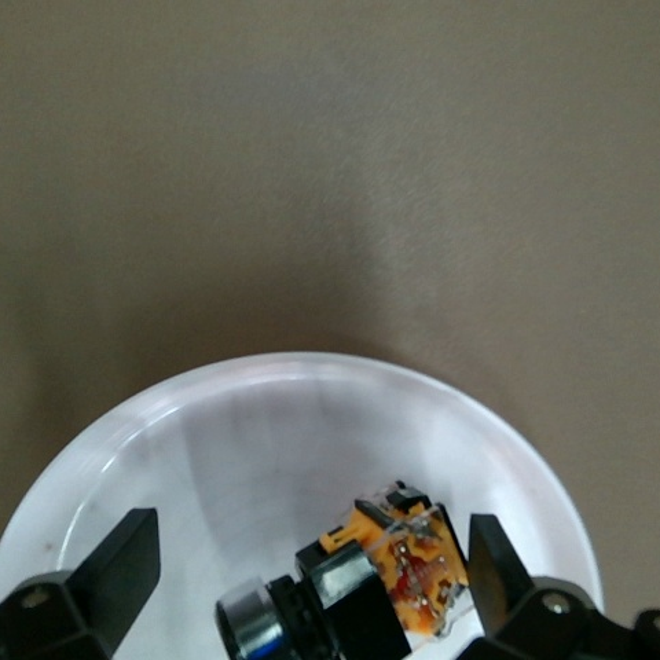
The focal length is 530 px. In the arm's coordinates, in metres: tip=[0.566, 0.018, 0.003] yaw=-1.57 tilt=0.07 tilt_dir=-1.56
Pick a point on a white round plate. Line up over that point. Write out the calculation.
White round plate: at (250, 453)
Spot straight below the gripper: (319, 525)
Gap right in the picture: about -0.020 m
Gap up in the picture: about 0.022 m
Picture right, in the arm's axes = (cos(yaw), sin(yaw)) = (cos(-1.57), sin(-1.57)) = (0.001, -1.000)
Picture up, in the arm's axes = (-sin(yaw), cos(yaw)) = (1.000, 0.001)
Move = gap right * picture right + gap up * picture up = -0.020 * (0.001, -1.000) + 0.022 * (1.000, 0.001) = (0.022, 0.020) m
Target = tip + move = (0.566, 0.018) + (0.022, 0.020) = (0.588, 0.038) m
Length of the move = sqrt(0.022^2 + 0.020^2) = 0.030 m
Lined up to begin with (within 0.02 m)? 0.030 >= 0.02, so no
